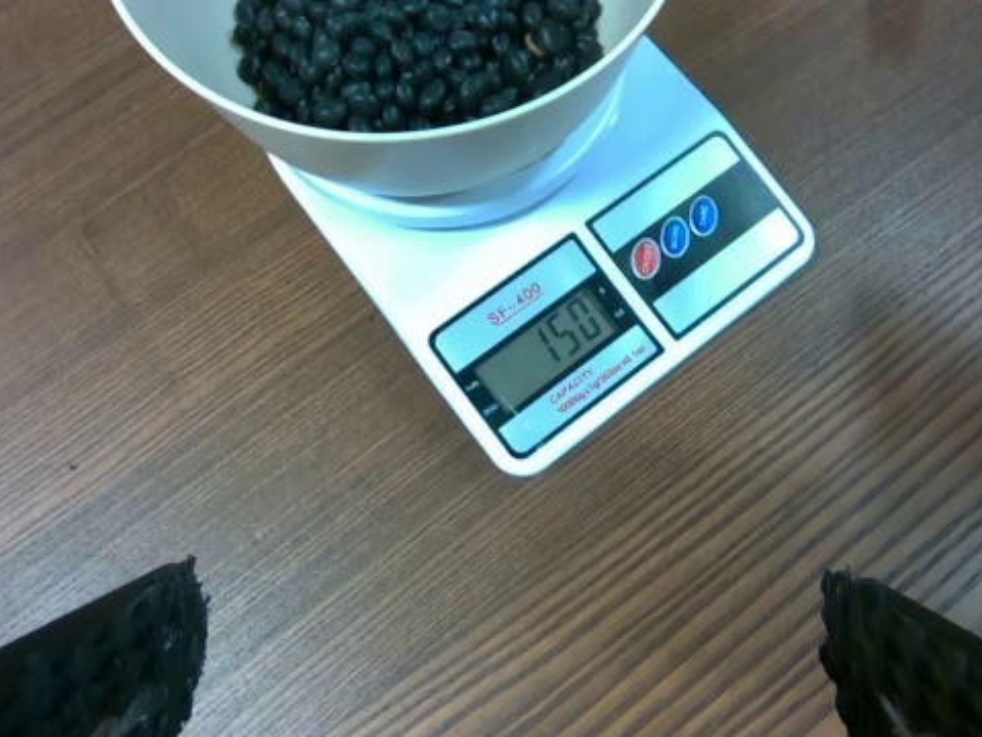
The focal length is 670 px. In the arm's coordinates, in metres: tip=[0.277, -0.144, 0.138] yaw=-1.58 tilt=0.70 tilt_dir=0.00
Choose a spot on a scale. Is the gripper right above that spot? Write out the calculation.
Scale: pixel (553, 279)
Spot straight below the gripper: (531, 566)
Gap right in the image ≈ 0.008 m
Gap up in the image ≈ 0.101 m
Image right, in the arm's axes = (cos(yaw), sin(yaw)) = (cos(-1.58), sin(-1.58)) = (-0.009, -1.000)
Image up, in the arm's axes = (-sin(yaw), cos(yaw)) = (1.000, -0.009)
Move = gap right × image right + gap up × image up = 0.008 × (-0.009, -1.000) + 0.101 × (1.000, -0.009) = (0.101, -0.009) m
Target = tip + move = (0.277, -0.144) + (0.101, -0.009) = (0.378, -0.153) m
Length of the move = √(0.101² + (-0.009)²) = 0.101 m
Lined up (within 0.02 m)? 0.101 ≥ 0.02, so no
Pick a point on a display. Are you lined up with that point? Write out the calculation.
Display: pixel (571, 330)
Spot straight below the gripper: (531, 566)
Gap right in the image ≈ 0.014 m
Gap up in the image ≈ 0.083 m
Image right, in the arm's axes = (cos(yaw), sin(yaw)) = (cos(-1.58), sin(-1.58)) = (-0.009, -1.000)
Image up, in the arm's axes = (-sin(yaw), cos(yaw)) = (1.000, -0.009)
Move = gap right × image right + gap up × image up = 0.014 × (-0.009, -1.000) + 0.083 × (1.000, -0.009) = (0.083, -0.015) m
Target = tip + move = (0.277, -0.144) + (0.083, -0.015) = (0.360, -0.159) m
Length of the move = √(0.083² + (-0.015)²) = 0.084 m
Lined up (within 0.02 m)? 0.084 ≥ 0.02, so no
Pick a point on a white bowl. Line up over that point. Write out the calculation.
White bowl: pixel (430, 162)
Spot straight below the gripper: (531, 566)
Gap right in the image ≈ -0.028 m
Gap up in the image ≈ 0.109 m
Image right, in the arm's axes = (cos(yaw), sin(yaw)) = (cos(-1.58), sin(-1.58)) = (-0.009, -1.000)
Image up, in the arm's axes = (-sin(yaw), cos(yaw)) = (1.000, -0.009)
Move = gap right × image right + gap up × image up = -0.028 × (-0.009, -1.000) + 0.109 × (1.000, -0.009) = (0.109, 0.027) m
Target = tip + move = (0.277, -0.144) + (0.109, 0.027) = (0.386, -0.117) m
Length of the move = √(0.109² + 0.027²) = 0.112 m
Lined up already (within 0.02 m)? 0.112 ≥ 0.02, so no
